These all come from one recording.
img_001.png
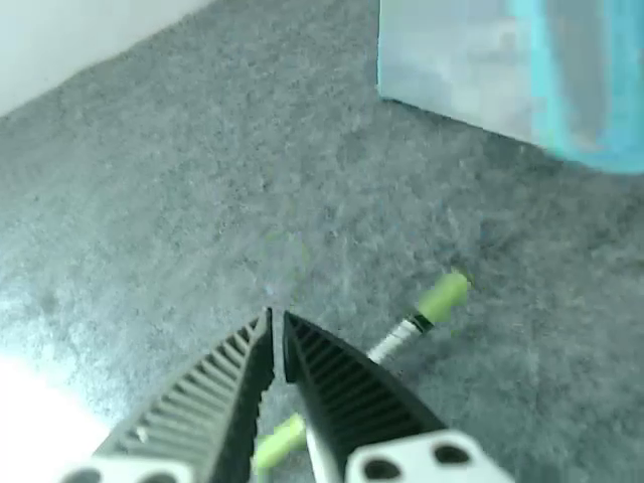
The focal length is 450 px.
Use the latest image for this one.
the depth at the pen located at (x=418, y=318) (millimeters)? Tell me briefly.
Approximately 224mm.

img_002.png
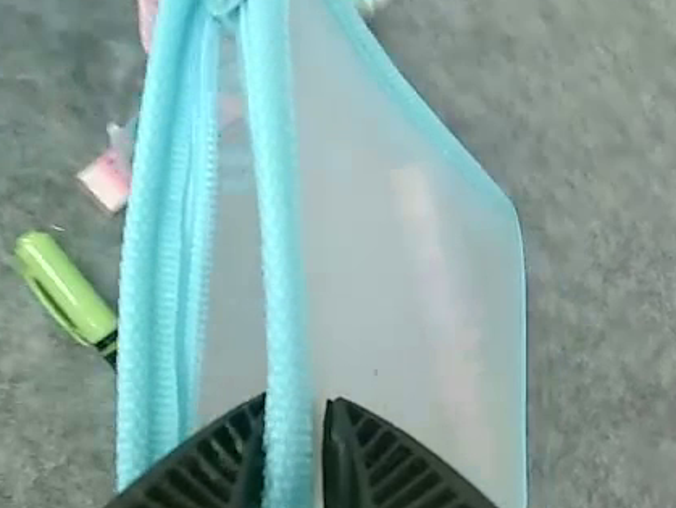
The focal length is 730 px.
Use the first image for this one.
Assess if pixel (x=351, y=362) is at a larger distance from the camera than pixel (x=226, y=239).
no

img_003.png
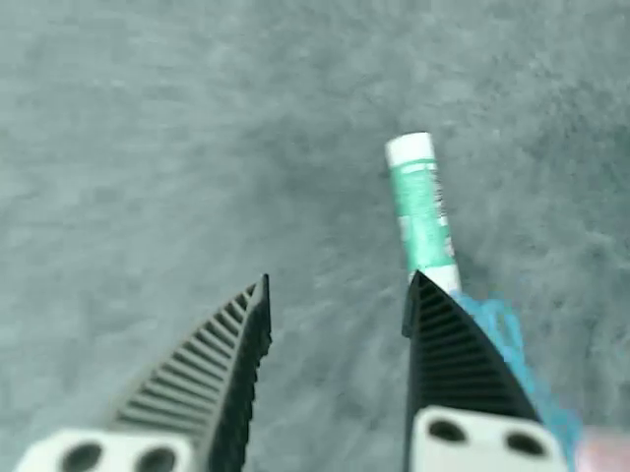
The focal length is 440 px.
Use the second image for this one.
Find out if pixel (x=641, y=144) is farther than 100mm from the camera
yes

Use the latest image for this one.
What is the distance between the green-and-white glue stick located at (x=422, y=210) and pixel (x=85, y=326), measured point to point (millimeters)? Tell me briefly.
Estimated: 149mm.

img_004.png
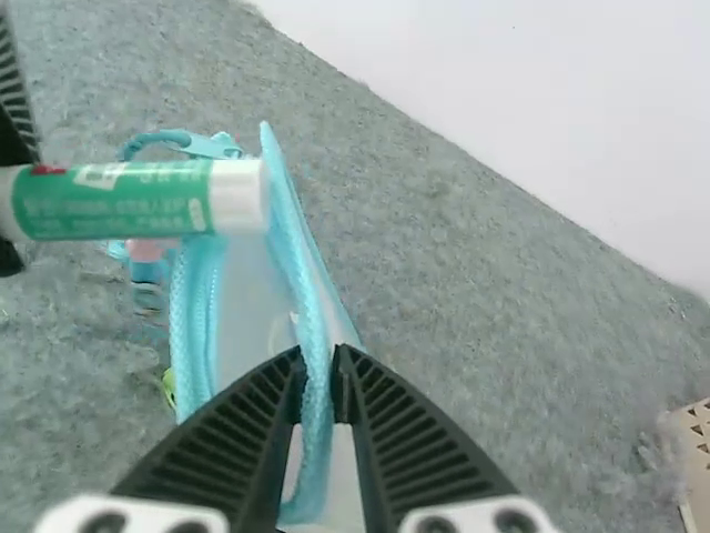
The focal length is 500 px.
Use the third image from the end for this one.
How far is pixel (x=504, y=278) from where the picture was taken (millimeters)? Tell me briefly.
About 290mm from the camera.

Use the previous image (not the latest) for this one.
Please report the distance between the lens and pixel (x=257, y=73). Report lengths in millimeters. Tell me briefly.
It's about 210mm away.

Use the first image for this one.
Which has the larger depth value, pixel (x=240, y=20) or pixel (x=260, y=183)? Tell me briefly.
Pixel (x=240, y=20) is the more distant one.

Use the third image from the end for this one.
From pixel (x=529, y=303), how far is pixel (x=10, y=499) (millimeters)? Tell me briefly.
I'd say 207mm.

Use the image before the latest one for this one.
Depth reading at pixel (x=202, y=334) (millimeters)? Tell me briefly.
104mm, roughly.

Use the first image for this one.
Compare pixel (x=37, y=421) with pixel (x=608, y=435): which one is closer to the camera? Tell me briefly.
Pixel (x=608, y=435) is nearer the lens.

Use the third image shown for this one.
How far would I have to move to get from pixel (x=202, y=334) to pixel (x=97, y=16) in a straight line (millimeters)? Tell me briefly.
Close to 184mm.

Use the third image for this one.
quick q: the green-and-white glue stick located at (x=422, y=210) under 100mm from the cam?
no

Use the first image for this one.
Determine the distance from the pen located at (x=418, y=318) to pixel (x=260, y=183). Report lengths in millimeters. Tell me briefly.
Best guess: 133mm.

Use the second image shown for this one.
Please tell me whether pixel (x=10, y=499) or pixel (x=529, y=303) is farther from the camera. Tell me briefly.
I'd go with pixel (x=529, y=303).

